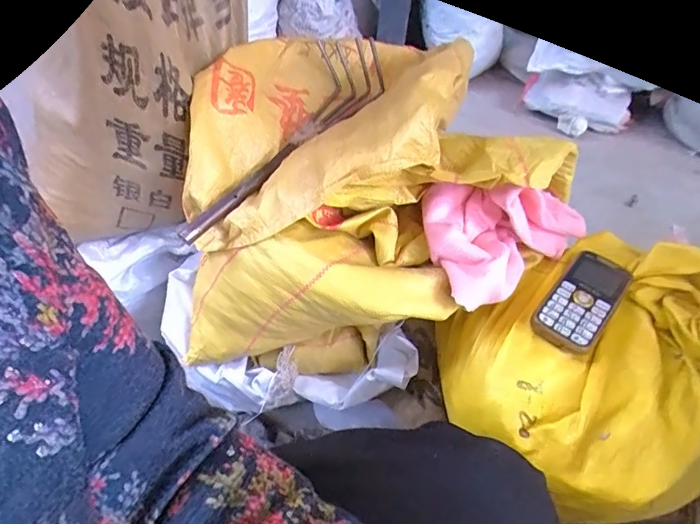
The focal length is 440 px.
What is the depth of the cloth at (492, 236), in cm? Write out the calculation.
Edge pixels: (424, 233), (586, 233)
Physical size across the view ~ 17.3 cm
Size in pixels = 586 - 424 = 162 px
Distance from the camera = focal length * physical size / size in pixels = 440 * 17.3 / 162 = 47.0 cm
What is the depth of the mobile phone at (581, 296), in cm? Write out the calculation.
Edge pixels: (605, 258), (554, 345)
Physical size across the view ~ 10.3 cm
Size in pixels = sqrt((605 - 554)**2 + (345 - 258)**2) = 101 px
Distance from the camera = focal length * physical size / size in pixels = 440 * 10.3 / 101 = 44.9 cm
